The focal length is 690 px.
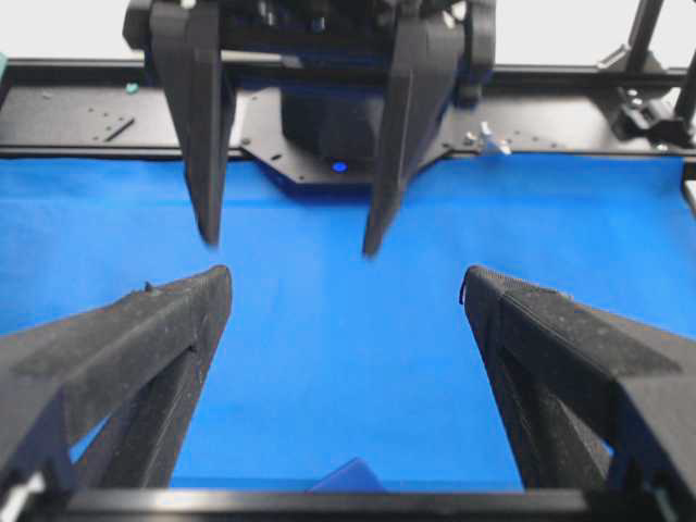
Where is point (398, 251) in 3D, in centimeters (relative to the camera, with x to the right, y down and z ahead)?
(5.1, -0.4, 57.1)

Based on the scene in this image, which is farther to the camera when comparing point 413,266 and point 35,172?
point 35,172

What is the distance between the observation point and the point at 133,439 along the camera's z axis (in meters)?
0.130

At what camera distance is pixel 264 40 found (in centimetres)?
24.2

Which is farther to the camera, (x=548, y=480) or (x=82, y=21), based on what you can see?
(x=82, y=21)

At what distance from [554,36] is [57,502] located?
87.0cm

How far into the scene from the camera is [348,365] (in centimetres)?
48.9

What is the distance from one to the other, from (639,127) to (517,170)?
169mm

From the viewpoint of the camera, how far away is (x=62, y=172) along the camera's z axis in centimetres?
62.8

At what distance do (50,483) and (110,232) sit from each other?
52.2cm

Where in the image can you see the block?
(350,477)

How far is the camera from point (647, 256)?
0.570 m

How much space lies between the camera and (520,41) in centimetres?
83.6

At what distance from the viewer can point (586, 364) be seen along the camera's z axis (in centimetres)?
9.7

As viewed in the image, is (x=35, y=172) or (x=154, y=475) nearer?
(x=154, y=475)

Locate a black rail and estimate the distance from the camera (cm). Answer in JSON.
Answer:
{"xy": [120, 129], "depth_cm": 69.8}

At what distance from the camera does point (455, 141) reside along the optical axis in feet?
2.130

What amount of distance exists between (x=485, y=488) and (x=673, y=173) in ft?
1.194

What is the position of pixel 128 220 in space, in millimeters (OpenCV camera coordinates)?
(-178, -31, 595)
